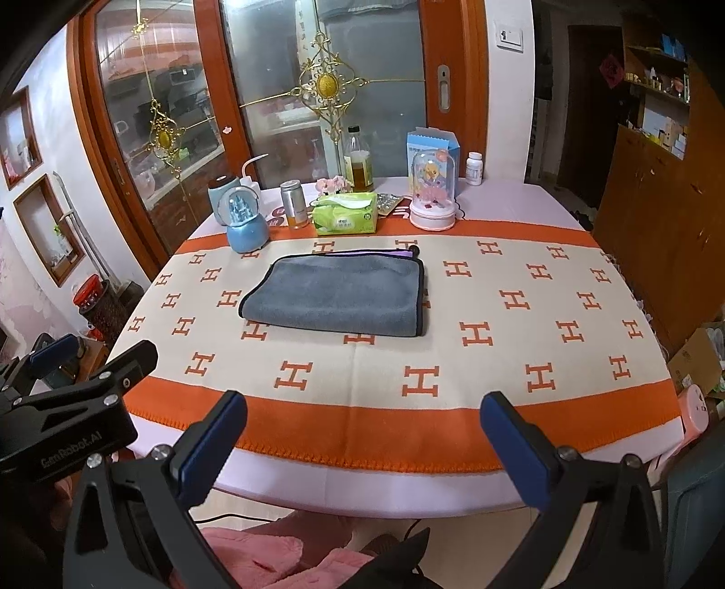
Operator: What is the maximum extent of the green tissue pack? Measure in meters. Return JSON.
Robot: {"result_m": 0.140}
